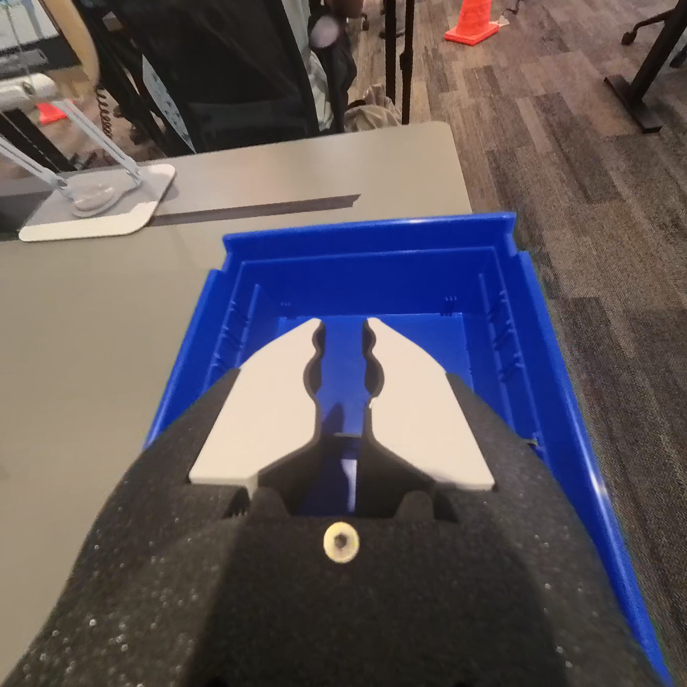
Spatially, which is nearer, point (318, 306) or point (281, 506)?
point (281, 506)

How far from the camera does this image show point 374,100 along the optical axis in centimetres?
155.9

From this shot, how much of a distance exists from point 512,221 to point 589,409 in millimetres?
1001

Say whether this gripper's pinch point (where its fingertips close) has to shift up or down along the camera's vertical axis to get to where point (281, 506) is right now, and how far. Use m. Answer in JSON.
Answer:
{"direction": "down", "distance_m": 0.042}

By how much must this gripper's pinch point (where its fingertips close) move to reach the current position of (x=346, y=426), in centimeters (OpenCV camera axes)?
(0.2, 7.9, 9.8)

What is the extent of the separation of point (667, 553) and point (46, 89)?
56.06 inches

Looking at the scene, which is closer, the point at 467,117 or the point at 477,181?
the point at 477,181

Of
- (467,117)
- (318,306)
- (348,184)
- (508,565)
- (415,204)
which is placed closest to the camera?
(508,565)

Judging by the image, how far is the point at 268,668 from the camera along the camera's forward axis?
0.121 ft

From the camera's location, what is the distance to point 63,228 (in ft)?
1.450

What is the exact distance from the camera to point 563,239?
1215 mm

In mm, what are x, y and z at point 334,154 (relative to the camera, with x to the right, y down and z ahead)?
(-13, -289, 441)

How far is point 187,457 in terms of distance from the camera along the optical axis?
0.066 meters

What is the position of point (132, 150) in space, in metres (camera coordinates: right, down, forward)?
(-1.593, -1.463, 2.181)

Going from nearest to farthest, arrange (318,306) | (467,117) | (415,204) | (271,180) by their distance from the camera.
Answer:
(318,306)
(415,204)
(271,180)
(467,117)

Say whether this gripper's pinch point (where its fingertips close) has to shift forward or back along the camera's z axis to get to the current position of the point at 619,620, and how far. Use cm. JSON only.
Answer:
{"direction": "back", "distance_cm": 9.9}

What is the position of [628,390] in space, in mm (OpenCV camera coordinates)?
(891, 148, 903)

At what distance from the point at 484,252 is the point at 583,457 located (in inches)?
5.84

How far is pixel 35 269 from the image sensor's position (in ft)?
1.346

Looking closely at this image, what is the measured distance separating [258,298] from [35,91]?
1.080 ft

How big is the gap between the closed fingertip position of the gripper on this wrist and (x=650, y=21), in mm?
3134

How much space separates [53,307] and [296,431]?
0.468 metres

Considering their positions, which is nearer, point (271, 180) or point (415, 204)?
point (415, 204)

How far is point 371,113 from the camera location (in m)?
1.505

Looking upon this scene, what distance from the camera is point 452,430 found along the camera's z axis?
0.074 meters

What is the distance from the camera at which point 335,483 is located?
22.3 cm

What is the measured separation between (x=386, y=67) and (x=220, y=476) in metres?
2.026
